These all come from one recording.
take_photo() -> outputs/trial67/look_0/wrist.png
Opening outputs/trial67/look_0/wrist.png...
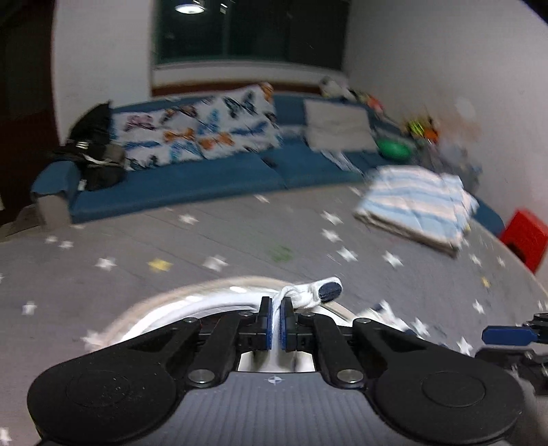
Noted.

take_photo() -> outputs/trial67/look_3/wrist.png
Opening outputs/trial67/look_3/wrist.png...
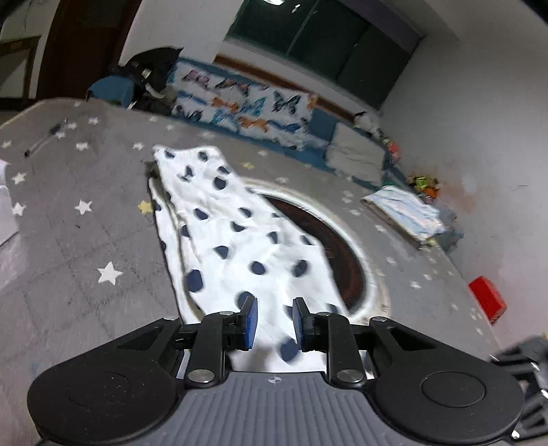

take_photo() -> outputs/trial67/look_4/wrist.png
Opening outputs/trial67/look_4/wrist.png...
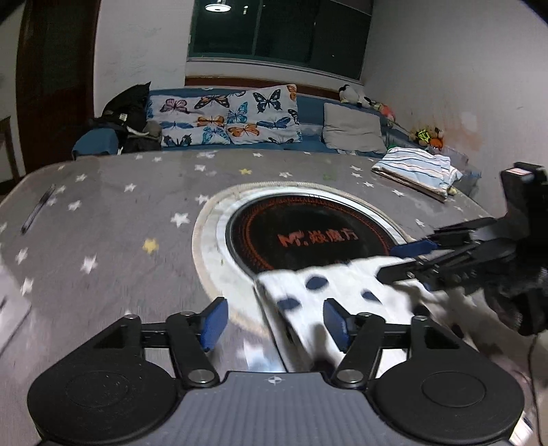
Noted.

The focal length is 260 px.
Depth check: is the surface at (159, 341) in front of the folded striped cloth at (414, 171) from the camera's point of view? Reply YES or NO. YES
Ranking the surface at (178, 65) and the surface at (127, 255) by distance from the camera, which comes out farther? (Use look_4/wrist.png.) surface at (178, 65)
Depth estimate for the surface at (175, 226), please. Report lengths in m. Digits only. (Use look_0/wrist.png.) 0.37
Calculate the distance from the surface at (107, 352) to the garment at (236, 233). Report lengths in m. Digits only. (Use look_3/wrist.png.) 0.23
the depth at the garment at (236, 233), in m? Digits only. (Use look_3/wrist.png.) 0.29
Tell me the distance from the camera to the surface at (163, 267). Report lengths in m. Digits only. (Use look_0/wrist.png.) 0.30
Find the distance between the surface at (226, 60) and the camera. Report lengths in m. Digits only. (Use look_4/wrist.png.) 1.98
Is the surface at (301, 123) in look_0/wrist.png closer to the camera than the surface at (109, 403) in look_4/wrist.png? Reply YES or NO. NO
